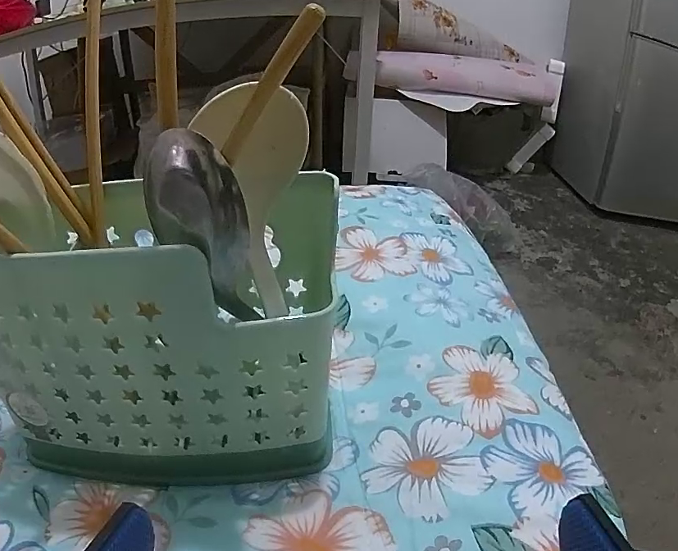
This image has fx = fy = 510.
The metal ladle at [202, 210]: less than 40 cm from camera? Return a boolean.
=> True
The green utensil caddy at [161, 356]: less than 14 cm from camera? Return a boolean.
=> False
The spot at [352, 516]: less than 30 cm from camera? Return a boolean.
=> True
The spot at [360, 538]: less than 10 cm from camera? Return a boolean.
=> False
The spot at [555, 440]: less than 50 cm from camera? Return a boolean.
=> True
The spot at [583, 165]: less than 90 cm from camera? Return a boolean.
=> False
